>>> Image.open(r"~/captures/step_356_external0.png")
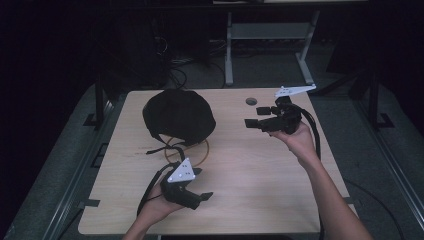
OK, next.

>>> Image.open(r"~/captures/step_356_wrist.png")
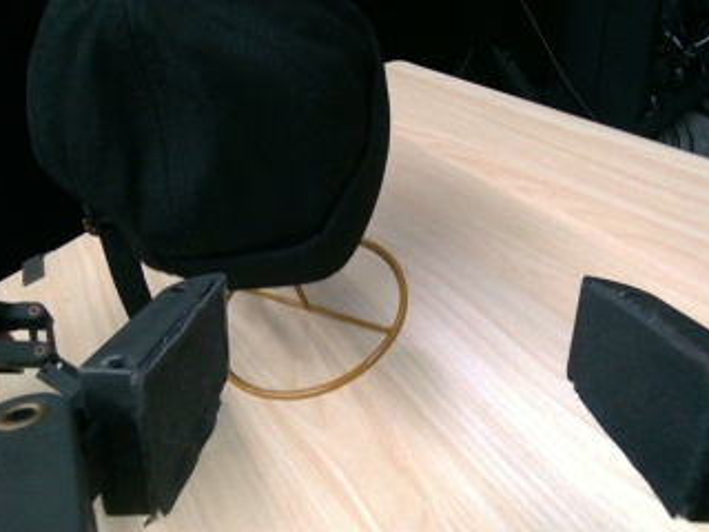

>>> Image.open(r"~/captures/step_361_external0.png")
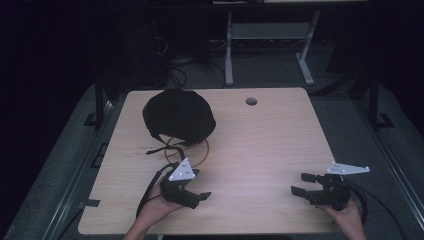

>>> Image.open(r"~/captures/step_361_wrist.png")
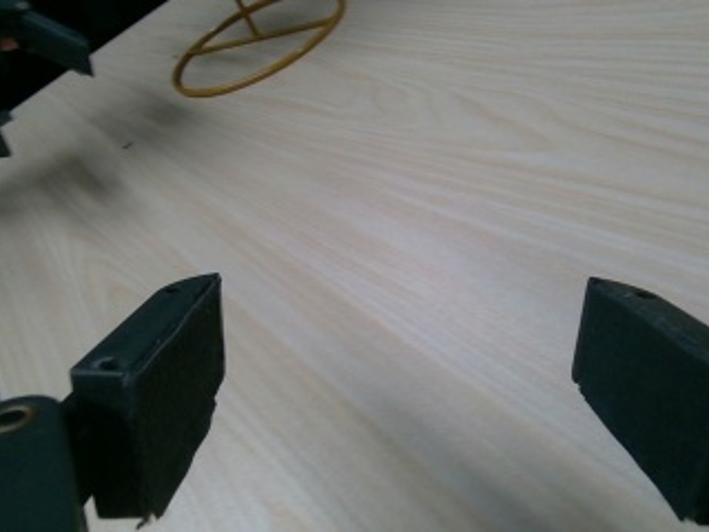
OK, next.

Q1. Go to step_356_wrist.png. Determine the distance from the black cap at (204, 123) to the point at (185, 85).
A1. 0.015 m

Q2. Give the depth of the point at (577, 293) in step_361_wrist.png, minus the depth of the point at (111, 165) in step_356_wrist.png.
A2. -0.038 m

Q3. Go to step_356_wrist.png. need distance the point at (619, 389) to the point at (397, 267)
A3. 0.299 m

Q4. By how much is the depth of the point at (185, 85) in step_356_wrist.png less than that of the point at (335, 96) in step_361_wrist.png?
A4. 0.116 m

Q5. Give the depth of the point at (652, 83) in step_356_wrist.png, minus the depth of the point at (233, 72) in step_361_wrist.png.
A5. 0.802 m

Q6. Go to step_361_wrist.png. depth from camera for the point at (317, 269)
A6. 0.202 m

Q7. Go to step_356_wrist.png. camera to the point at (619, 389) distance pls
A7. 0.083 m

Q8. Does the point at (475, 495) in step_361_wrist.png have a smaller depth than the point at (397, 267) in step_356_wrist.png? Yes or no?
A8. yes

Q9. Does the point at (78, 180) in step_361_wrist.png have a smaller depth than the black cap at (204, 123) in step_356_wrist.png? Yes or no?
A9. no

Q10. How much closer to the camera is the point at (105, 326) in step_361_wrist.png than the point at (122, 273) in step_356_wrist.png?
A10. 0.066 m

